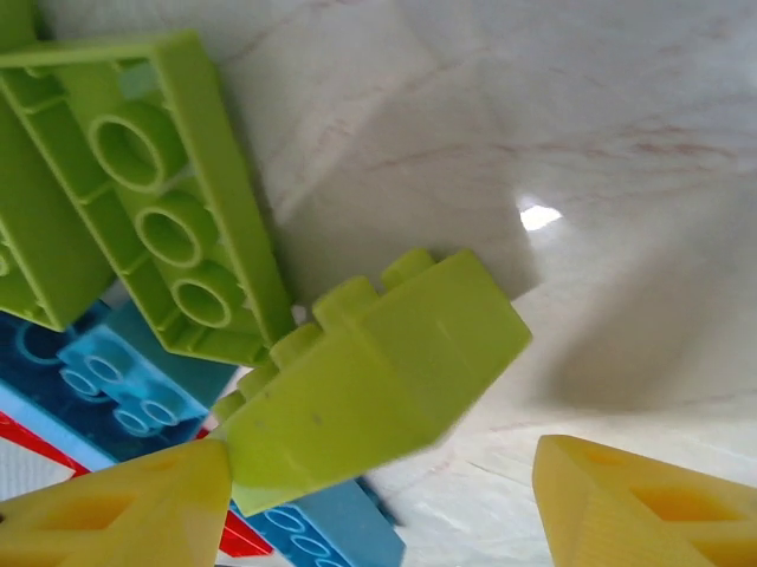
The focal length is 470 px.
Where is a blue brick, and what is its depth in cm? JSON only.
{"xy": [332, 526], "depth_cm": 13.0}
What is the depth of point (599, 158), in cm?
6.3
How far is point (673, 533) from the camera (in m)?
0.06
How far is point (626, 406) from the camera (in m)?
0.09
